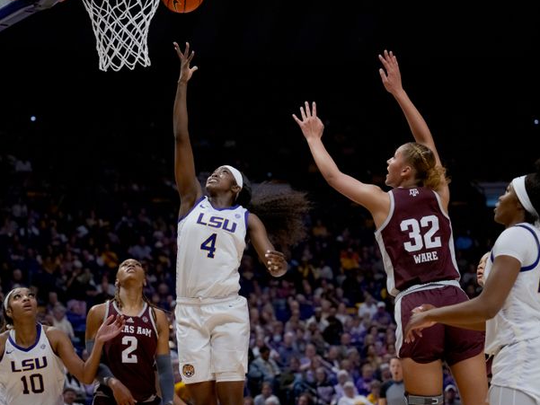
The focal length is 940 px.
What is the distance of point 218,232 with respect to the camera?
5.97 m

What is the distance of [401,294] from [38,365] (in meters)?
2.94

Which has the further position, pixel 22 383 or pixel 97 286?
pixel 97 286

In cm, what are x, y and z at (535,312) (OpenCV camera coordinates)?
(121, 51, 434)

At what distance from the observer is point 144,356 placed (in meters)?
6.82

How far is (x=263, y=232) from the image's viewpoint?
6158 mm

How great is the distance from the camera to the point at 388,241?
203 inches

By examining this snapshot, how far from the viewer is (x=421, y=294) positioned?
5077 millimetres

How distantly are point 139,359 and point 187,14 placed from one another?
13211 mm

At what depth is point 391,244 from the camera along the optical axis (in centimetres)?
515

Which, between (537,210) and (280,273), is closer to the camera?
(537,210)

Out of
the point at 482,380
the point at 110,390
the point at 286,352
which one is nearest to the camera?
the point at 482,380

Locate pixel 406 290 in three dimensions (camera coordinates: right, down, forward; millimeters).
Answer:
(745, 480, 5154)

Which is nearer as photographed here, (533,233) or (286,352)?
(533,233)

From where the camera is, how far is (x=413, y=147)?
5.34 m

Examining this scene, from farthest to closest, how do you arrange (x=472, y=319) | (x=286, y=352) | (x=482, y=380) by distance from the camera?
(x=286, y=352) → (x=482, y=380) → (x=472, y=319)

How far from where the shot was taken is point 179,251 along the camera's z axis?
6.02 meters

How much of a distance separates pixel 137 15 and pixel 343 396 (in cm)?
689

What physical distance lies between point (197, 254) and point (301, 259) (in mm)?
11969

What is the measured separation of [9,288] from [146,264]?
9.18 feet

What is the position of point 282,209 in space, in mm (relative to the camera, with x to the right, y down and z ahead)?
(90, 51, 6729)

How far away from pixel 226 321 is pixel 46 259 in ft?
32.7

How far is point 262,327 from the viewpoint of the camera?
1463 centimetres
